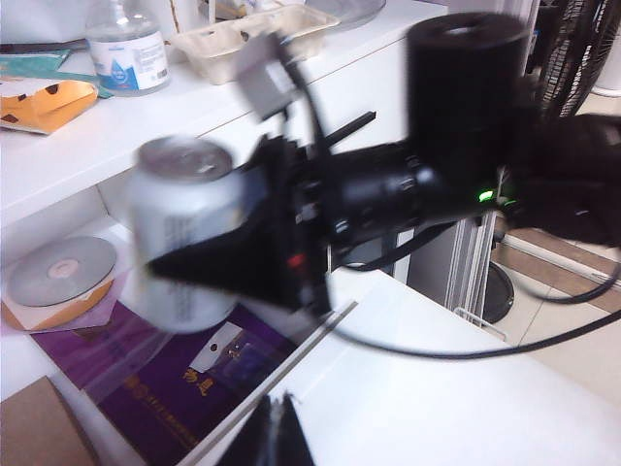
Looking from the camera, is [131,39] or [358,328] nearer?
[358,328]

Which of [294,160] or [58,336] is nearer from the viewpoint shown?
[294,160]

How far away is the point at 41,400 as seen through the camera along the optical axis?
0.37 m

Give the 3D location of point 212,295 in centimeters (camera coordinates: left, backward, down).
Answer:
(6.5, -26.6, 3.7)

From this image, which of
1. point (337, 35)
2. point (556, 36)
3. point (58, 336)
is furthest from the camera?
point (556, 36)

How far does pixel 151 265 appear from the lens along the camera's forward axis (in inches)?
9.63

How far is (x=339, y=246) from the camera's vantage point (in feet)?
0.81

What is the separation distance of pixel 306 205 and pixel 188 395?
0.738ft

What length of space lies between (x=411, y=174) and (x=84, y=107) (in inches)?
15.91

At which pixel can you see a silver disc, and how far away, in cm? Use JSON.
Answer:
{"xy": [63, 273], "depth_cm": 50.8}

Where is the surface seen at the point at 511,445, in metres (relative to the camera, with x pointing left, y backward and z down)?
(-0.229, -0.525, 0.250)

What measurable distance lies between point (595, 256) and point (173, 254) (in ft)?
6.87

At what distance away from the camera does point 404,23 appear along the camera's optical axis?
0.73 metres

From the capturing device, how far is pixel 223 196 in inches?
9.16

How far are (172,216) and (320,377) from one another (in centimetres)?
13.1

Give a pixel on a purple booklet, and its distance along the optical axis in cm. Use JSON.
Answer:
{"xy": [185, 380], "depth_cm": 38.3}

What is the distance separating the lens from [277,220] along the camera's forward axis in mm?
215

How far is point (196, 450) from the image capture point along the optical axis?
0.25 metres

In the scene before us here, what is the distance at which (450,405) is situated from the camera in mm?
566
